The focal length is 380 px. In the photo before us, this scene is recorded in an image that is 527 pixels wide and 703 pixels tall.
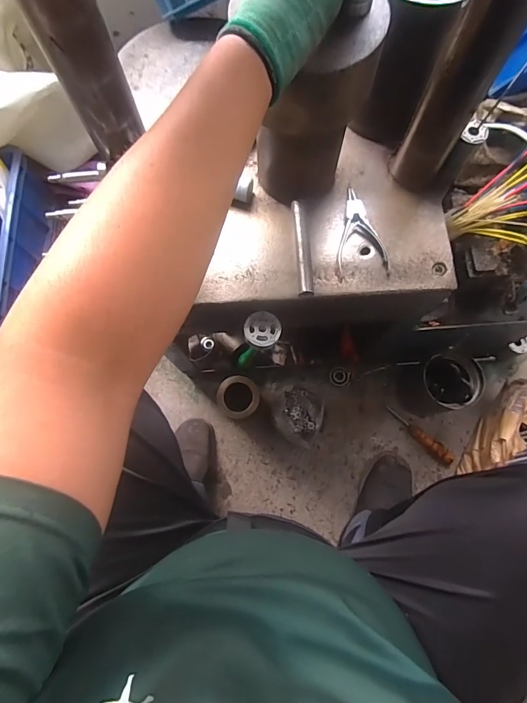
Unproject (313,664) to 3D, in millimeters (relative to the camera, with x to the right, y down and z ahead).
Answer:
(37, 231, 281)

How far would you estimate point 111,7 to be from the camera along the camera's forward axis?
2.672ft

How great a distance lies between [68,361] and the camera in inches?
8.35

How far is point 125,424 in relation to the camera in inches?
10.10

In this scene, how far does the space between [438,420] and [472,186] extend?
50.4 cm

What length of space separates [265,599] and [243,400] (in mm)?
469

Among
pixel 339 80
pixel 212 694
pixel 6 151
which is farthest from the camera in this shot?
pixel 6 151

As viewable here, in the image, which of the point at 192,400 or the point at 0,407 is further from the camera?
the point at 192,400

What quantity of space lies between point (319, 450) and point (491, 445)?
35.1 cm

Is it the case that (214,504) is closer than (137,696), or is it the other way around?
(137,696)

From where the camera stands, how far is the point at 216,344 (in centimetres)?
87.1

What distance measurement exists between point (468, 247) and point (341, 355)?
0.37 metres

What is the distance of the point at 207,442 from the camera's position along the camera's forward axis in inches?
34.07

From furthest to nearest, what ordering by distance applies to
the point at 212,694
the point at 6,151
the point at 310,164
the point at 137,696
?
1. the point at 6,151
2. the point at 310,164
3. the point at 212,694
4. the point at 137,696

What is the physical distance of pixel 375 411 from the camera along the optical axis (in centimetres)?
90.2

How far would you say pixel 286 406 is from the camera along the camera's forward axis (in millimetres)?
891

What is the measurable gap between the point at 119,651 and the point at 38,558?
0.09 m

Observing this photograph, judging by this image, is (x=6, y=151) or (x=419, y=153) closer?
(x=419, y=153)

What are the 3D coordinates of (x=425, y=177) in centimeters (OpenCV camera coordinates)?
(23.1, -24.9, 54.3)

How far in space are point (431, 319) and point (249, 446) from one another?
482 millimetres

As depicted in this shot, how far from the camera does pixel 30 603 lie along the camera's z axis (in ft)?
0.60

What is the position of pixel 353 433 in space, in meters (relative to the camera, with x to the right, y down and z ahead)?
(0.211, 0.192, 0.891)

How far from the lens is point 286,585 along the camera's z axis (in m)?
0.35
